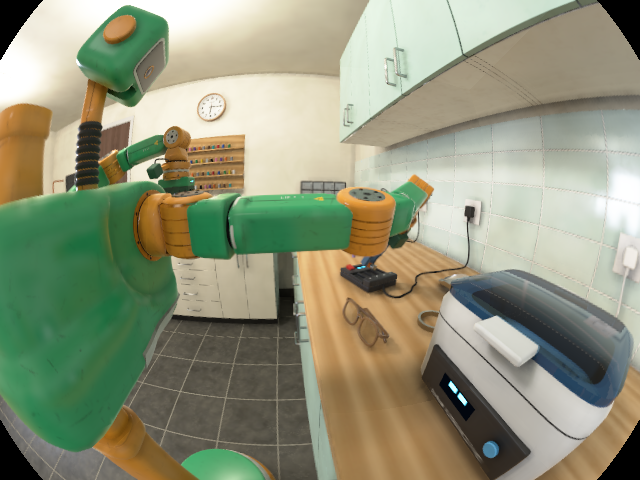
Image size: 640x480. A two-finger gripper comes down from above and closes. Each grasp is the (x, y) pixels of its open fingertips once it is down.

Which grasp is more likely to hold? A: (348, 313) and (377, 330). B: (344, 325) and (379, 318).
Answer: B

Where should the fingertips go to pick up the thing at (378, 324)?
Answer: [[351, 332], [375, 315]]

